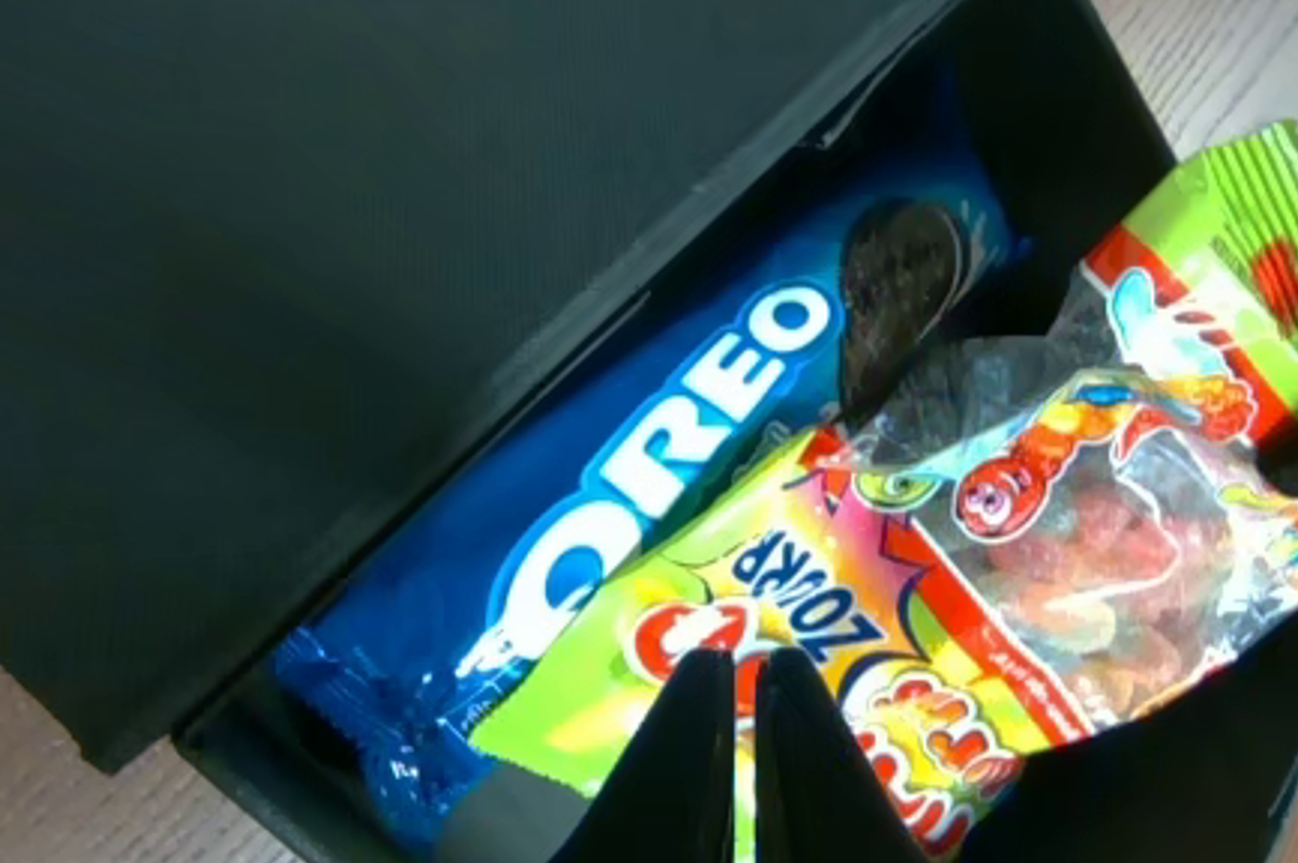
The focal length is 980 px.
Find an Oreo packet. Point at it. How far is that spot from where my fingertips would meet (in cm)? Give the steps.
Where the fingertips would meet: at (729, 696), depth: about 9.5 cm
Oreo packet: at (795, 337), depth: about 19.0 cm
Forward = object depth - fingertip depth = 19.0 - 9.5 = 9.5 cm
Right of the fingertips: about 1.2 cm
Down from the fingertips: about -3.7 cm
Total distance = sqrt(forward^2 + right^2 + down^2) = sqrt(9.5^2 + 1.2^2 + (-3.7)^2) = 10.3 cm
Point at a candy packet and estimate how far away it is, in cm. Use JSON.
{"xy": [1020, 549], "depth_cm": 18.6}
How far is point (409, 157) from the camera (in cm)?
13.2
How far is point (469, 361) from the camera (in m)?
0.122
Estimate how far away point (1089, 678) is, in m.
0.201
